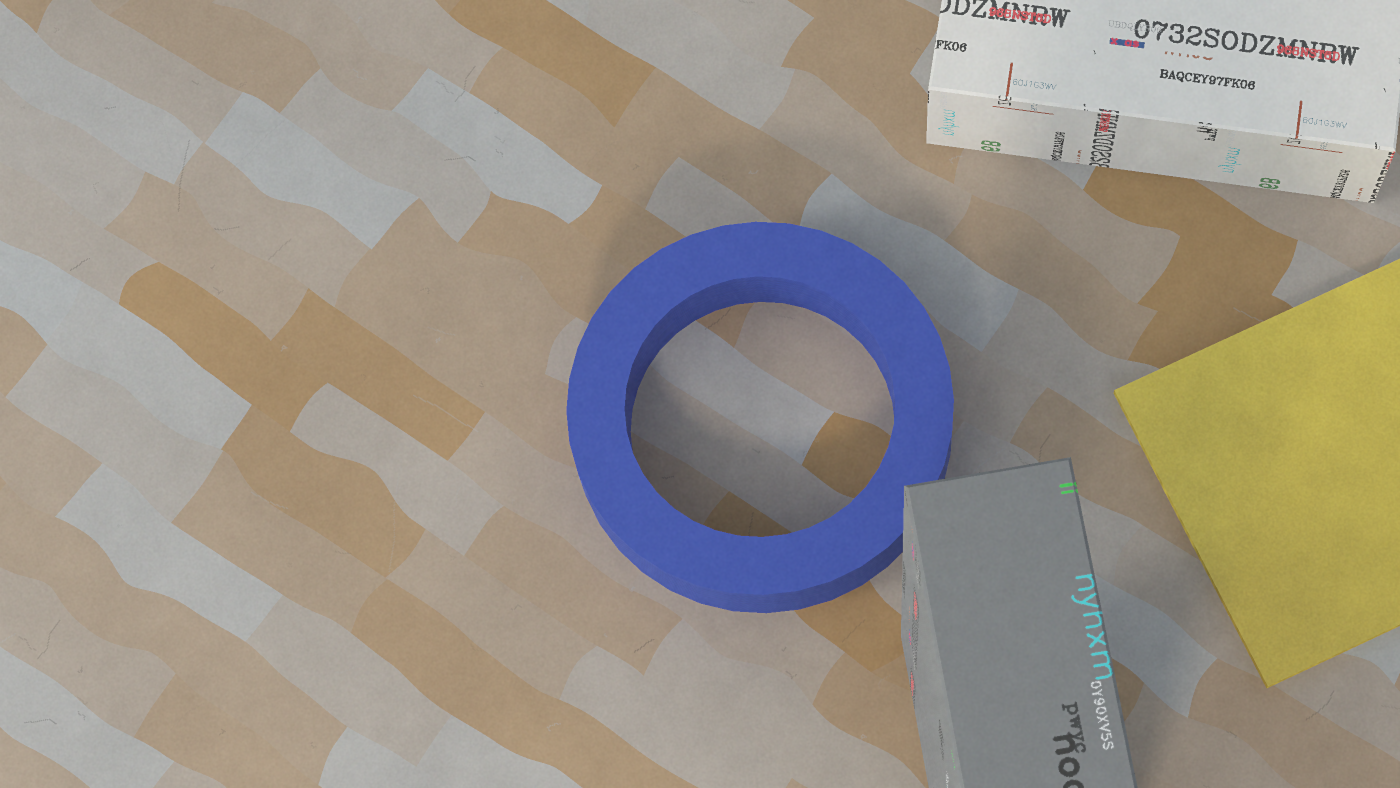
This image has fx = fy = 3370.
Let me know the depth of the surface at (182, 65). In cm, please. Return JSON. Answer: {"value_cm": 100.8}
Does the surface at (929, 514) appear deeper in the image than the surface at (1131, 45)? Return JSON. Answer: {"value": false}
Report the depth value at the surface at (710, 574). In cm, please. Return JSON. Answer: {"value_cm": 93.2}
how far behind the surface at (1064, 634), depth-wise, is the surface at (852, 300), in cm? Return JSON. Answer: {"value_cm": 17.9}
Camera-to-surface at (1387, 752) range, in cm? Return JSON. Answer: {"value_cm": 93.2}
